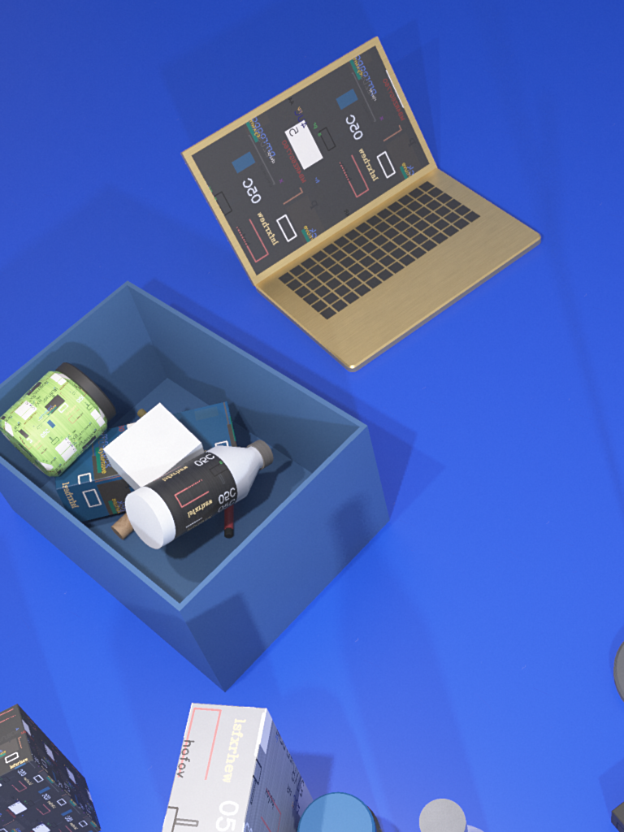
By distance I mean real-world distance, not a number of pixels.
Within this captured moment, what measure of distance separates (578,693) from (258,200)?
76.1cm

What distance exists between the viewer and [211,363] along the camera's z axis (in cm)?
127.1

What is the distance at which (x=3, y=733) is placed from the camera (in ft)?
3.11

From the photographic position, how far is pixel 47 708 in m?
1.16

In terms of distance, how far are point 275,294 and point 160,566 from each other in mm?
421

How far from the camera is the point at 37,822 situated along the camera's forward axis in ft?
3.28

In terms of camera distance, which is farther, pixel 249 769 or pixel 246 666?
pixel 246 666

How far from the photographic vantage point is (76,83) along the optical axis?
1911 mm

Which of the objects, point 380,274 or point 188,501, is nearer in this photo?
point 188,501

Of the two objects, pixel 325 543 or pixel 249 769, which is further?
pixel 325 543

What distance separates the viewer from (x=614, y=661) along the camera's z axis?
3.477 ft

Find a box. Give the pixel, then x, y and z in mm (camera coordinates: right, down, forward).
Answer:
[152, 448], at (-168, 34, 1161)

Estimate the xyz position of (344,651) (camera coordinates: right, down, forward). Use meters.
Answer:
(0.034, 0.241, 1.133)

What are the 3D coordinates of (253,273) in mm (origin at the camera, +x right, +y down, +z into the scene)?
(-79, -192, 1483)

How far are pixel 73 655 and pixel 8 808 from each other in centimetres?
24.1

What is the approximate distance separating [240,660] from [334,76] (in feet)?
2.62

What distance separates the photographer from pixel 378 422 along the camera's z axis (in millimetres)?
1314

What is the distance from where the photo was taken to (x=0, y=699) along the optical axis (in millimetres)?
1172

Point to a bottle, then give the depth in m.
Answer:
(194,491), 1.114 m
